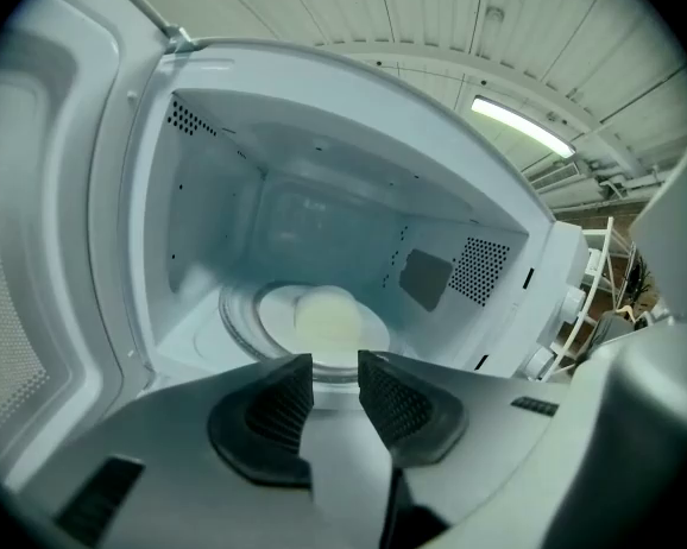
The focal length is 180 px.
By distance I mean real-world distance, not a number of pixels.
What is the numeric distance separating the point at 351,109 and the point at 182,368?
197mm

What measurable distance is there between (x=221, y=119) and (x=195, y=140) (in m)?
0.023

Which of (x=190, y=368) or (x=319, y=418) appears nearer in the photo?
(x=190, y=368)

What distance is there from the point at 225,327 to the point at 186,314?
0.131ft

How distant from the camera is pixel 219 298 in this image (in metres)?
0.173

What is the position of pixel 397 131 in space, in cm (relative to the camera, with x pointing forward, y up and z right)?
(7.2, 6.9, 2.7)

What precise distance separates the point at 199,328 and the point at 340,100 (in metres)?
0.193

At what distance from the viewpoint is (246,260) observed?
0.959 ft

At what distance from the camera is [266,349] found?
0.133 metres

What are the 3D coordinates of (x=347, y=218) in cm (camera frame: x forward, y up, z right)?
(32.1, 10.4, 0.8)

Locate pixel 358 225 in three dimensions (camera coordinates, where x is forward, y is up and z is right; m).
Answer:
(0.329, 0.093, 0.028)

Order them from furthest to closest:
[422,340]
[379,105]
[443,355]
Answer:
[422,340] > [443,355] > [379,105]

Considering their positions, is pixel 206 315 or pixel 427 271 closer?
pixel 206 315

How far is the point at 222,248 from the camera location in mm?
221

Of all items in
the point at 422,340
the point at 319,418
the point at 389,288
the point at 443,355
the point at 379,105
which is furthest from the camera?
the point at 389,288

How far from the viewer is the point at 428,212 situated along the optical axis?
0.247 m

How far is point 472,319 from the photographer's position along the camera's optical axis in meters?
0.167

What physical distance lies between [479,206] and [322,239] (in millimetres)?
254

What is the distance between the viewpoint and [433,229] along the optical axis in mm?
257

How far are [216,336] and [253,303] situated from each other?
0.200 feet

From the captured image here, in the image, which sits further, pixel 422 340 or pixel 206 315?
pixel 422 340

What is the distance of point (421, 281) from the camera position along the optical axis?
26.3cm

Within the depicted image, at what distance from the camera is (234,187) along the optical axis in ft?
0.653
